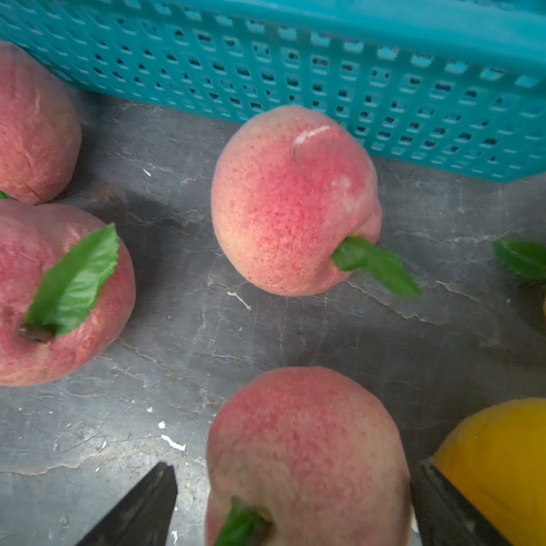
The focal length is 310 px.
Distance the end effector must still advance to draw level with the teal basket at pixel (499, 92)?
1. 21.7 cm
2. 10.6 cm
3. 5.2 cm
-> 3. 5.2 cm
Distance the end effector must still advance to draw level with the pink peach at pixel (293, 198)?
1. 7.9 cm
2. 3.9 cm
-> 2. 3.9 cm
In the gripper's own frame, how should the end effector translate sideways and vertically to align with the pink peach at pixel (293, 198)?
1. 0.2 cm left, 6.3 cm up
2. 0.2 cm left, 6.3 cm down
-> 1. 0.2 cm left, 6.3 cm up
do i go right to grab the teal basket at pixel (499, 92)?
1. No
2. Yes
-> 2. Yes
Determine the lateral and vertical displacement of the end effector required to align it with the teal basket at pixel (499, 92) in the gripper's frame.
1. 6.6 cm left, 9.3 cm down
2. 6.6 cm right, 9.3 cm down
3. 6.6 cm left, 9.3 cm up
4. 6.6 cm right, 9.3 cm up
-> 4. 6.6 cm right, 9.3 cm up
